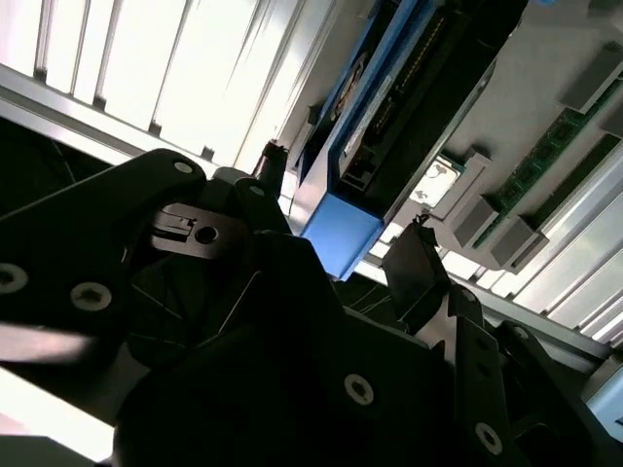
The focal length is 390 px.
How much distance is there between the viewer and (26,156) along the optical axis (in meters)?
1.12

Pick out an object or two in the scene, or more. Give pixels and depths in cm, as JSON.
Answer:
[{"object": "memory stick", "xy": [550, 151], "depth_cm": 24.0}, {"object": "chip", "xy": [436, 186], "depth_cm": 26.1}]

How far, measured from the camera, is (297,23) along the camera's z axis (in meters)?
0.23

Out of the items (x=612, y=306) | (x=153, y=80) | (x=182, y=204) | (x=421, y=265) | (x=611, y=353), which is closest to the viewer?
(x=182, y=204)

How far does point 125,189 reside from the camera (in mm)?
85

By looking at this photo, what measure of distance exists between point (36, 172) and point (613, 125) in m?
1.36

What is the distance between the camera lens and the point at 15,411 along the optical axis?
57 mm

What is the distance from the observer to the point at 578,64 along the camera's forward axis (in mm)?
232

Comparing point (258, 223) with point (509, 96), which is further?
point (509, 96)

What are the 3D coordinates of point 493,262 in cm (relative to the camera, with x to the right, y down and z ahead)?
(14.4, 2.4, 30.2)

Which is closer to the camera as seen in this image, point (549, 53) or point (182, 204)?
point (182, 204)

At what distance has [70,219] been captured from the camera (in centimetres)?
7.1

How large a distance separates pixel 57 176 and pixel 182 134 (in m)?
1.10

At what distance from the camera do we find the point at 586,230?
0.971 feet

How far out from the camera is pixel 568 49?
0.747ft

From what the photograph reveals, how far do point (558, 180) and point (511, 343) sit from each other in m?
0.21

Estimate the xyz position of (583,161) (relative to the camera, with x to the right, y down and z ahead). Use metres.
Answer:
(0.186, -0.047, 0.259)

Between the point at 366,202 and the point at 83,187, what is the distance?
0.08 metres
